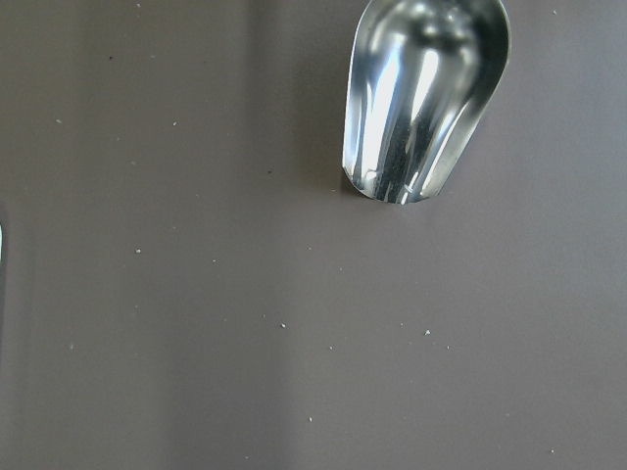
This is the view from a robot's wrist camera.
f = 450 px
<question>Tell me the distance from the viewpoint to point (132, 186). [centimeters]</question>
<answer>around 32.8 cm</answer>
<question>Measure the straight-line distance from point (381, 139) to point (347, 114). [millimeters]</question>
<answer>around 29 mm</answer>
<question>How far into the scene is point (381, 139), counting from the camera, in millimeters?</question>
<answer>around 304 mm</answer>
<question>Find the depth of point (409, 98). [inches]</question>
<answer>around 11.8 in</answer>
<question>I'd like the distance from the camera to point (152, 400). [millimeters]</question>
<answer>around 326 mm</answer>
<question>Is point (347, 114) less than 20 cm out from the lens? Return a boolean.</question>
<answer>false</answer>
